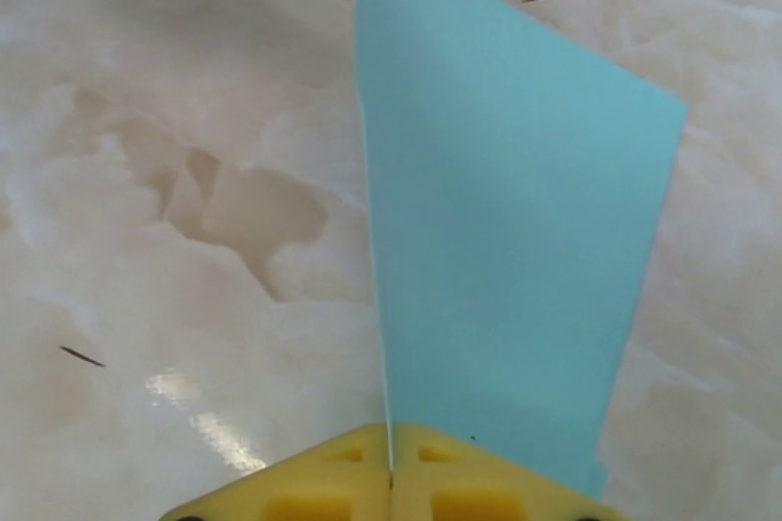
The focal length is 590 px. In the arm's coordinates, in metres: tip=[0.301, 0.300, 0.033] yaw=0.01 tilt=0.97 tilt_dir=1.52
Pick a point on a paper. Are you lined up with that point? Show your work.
Paper: pixel (522, 154)
Spot straight below the gripper: (383, 474)
Gap right in the image: about 0.036 m
Gap up in the image: about 0.077 m
Image right, in the arm's axes = (cos(yaw), sin(yaw)) = (cos(0.01), sin(0.01)) = (1.000, 0.010)
Image up, in the arm's axes = (-sin(yaw), cos(yaw)) = (-0.010, 1.000)
Move = gap right * image right + gap up * image up = 0.036 * (1.000, 0.010) + 0.077 * (-0.010, 1.000) = (0.035, 0.077) m
Target = tip + move = (0.301, 0.300) + (0.035, 0.077) = (0.336, 0.377) m
Distance to move = sqrt(0.035^2 + 0.077^2) = 0.085 m
Lined up (within 0.02 m)? 0.085 >= 0.02, so no
